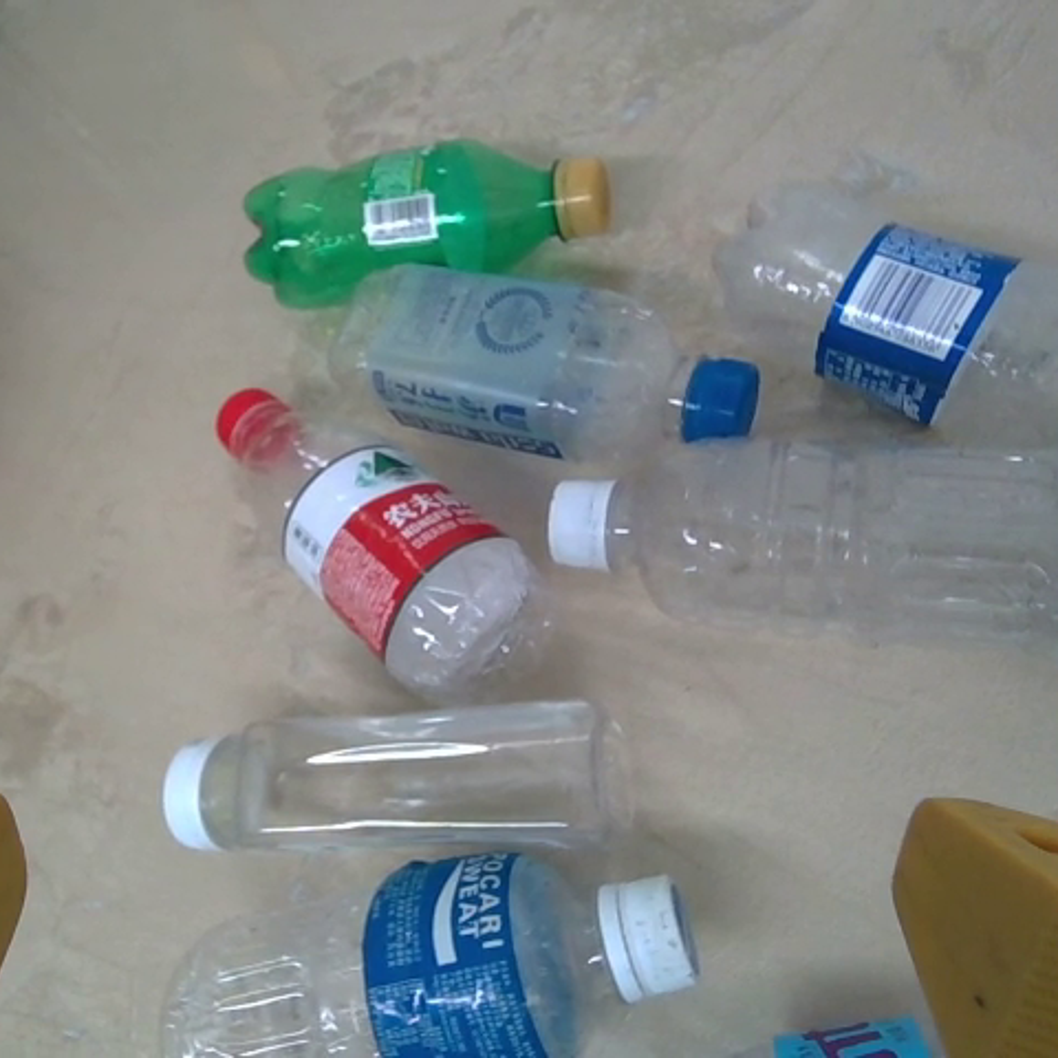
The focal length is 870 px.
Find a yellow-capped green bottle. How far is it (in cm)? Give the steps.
Pixel: (415, 210)
Opposite edges: (248, 249), (606, 181)
Size in pixels = sqrt((606 - 248)**2 + (249 - 181)**2) = 364 px
Actual size ~ 15.9 cm
Distance from the camera = focal length * actual size / size in pixels = 870 * 15.9 / 364 = 38.0 cm
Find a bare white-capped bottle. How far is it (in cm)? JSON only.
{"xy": [400, 781], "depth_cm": 26.4}
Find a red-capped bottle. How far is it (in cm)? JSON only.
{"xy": [391, 552], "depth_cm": 28.5}
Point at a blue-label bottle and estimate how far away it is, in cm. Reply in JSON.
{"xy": [942, 331], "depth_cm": 26.0}
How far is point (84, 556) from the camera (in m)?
0.429
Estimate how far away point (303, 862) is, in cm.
33.2
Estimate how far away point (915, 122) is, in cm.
34.7
